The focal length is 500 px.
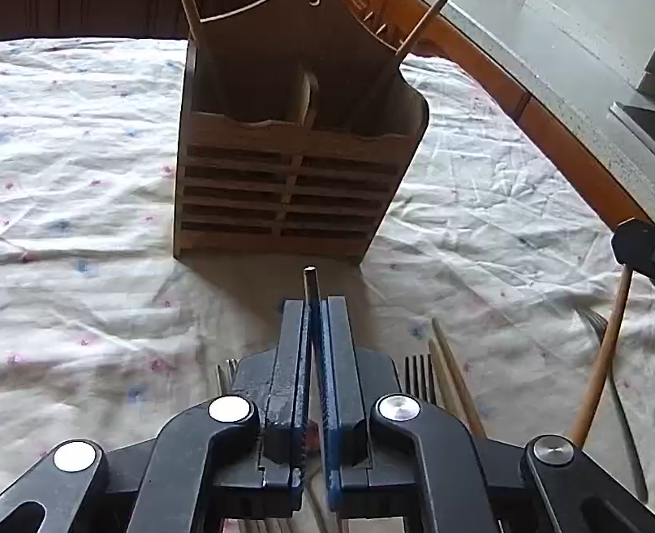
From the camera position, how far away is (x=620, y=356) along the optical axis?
15.14 inches

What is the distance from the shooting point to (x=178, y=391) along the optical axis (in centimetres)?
27.4

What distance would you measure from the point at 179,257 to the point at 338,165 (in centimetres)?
12.6

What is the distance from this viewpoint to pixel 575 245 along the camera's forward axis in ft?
1.549

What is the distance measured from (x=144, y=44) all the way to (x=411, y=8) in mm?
607

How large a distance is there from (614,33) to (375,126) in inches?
31.09

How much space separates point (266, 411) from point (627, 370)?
0.403 m

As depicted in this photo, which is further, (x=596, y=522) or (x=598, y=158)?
(x=598, y=158)

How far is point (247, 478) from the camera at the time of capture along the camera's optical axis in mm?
74

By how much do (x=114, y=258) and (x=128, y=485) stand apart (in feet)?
0.906

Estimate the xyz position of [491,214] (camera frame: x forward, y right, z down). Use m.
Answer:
(0.466, 0.159, -0.046)

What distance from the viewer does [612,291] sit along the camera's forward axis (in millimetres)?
438

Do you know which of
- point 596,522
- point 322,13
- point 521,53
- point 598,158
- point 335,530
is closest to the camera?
point 596,522

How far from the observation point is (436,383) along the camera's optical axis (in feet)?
1.073

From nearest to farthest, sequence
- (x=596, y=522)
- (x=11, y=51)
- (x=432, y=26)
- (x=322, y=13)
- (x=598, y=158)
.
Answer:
(x=596, y=522), (x=322, y=13), (x=11, y=51), (x=598, y=158), (x=432, y=26)

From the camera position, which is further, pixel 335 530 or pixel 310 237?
pixel 310 237

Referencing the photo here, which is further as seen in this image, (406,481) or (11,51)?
(11,51)

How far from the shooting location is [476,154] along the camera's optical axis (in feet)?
1.760

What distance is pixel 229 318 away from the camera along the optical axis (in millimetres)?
317

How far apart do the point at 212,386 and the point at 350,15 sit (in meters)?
0.244

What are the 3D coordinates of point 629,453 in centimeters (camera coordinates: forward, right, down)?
(31.9, 23.1, 15.4)

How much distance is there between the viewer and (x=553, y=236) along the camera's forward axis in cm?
47.2

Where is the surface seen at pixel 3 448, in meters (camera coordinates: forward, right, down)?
(0.215, -0.168, 0.105)
